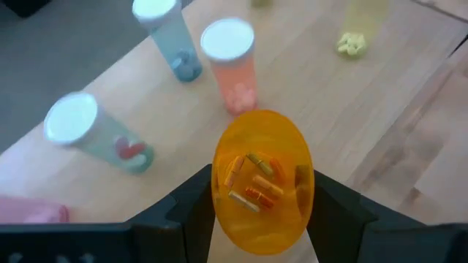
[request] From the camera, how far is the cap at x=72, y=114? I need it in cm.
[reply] I'd estimate 10.7 cm.
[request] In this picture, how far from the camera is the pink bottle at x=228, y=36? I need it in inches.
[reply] Around 4.4 in.
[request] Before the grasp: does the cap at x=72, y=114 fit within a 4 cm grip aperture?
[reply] yes
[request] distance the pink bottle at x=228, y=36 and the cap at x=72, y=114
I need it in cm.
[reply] Best guess: 8.1 cm.
